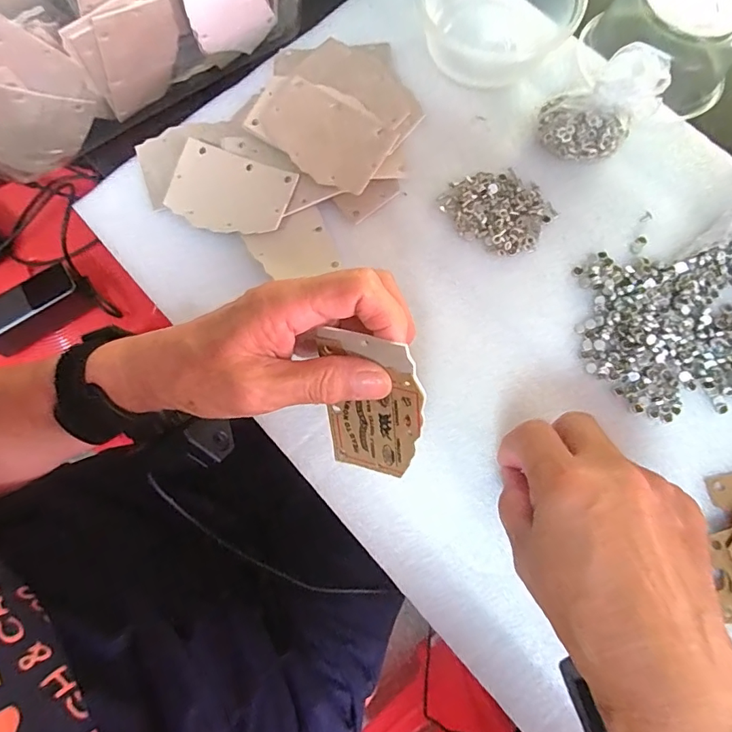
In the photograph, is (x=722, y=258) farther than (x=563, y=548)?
Yes

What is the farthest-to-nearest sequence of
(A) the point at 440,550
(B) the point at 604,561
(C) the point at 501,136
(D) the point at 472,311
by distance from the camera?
(C) the point at 501,136 > (D) the point at 472,311 > (A) the point at 440,550 > (B) the point at 604,561

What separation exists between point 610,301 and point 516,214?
0.085 metres

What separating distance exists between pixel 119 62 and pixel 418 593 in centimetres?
38.9

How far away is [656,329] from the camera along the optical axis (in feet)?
0.959

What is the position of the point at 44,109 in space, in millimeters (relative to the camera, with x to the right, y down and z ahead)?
(-212, -168, 299)

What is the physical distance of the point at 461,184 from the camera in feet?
1.069

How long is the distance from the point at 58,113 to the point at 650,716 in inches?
17.48

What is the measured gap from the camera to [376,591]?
15.83 inches

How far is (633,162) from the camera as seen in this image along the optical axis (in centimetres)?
33.3

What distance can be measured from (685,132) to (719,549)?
0.288 metres

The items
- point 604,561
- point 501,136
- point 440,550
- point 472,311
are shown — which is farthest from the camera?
point 501,136

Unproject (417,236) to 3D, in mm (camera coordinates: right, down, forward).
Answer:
(36, -90, 323)

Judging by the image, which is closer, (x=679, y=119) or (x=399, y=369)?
(x=399, y=369)

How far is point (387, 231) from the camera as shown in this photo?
0.325m

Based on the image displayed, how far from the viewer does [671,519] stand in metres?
0.201

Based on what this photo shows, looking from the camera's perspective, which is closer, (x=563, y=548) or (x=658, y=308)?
(x=563, y=548)

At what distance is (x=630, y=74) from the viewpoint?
0.985 feet

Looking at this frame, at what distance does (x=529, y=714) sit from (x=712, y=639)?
0.128 metres

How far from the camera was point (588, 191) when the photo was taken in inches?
12.96

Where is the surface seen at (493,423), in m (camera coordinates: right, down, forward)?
(0.079, 0.036, 0.292)

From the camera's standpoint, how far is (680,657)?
0.555ft

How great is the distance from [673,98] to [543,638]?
1.242 feet
